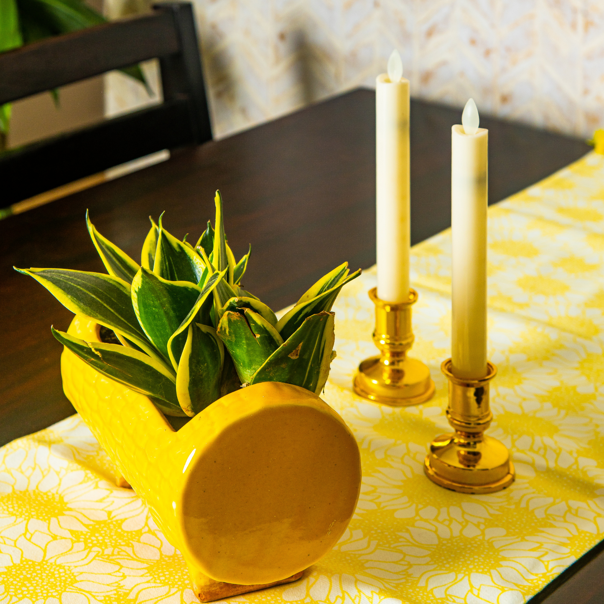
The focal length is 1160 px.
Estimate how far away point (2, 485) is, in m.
0.790
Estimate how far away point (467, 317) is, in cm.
70.9
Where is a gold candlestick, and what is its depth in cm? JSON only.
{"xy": [469, 441], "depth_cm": 75.2}
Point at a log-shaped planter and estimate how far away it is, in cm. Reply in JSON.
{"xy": [228, 473], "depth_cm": 61.5}
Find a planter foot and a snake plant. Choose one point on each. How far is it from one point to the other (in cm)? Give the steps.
Planter foot: pixel (229, 588), depth ≈ 67.3 cm
Snake plant: pixel (192, 319), depth ≈ 62.1 cm
Offset across the image ≈ 15.7 cm
Depth offset = 67.3 - 62.1 = 5.2 cm
Distance = sqrt(offset across the image^2 + depth offset^2) = sqrt(15.7^2 + 5.2^2) = 16.5 cm
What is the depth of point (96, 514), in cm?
75.1
